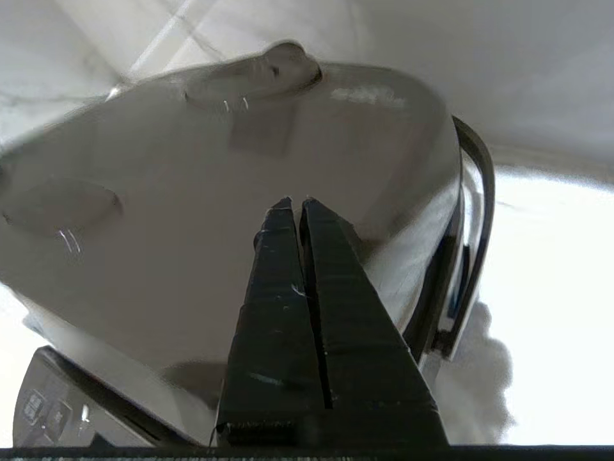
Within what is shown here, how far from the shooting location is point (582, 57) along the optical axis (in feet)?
1.163

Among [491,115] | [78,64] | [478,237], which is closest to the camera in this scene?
[478,237]

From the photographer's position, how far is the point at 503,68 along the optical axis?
1.276 feet

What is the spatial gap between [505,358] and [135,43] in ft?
2.203

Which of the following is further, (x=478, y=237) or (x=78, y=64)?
(x=78, y=64)

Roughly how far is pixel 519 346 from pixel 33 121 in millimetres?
777

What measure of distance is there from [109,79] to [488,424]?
0.819m

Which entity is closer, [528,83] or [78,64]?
[528,83]

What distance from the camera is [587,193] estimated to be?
41.4cm

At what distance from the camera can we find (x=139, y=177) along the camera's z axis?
0.712ft

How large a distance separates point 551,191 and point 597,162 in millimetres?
53

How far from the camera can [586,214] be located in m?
0.406

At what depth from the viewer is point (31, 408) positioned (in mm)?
261

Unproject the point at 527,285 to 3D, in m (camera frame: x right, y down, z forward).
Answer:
(0.201, 0.051, 0.396)

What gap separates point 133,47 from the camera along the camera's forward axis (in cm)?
65.8

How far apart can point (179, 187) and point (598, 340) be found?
0.364m

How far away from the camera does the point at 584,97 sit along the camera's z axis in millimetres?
382

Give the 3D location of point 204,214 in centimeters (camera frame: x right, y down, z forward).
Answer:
(-4.7, -0.7, 18.5)

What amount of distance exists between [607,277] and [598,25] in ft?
0.676

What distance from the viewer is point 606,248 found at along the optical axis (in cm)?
39.0

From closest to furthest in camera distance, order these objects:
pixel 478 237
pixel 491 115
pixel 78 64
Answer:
1. pixel 478 237
2. pixel 491 115
3. pixel 78 64

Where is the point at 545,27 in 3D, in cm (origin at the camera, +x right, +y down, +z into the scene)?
(19.0, -16.3, 34.7)
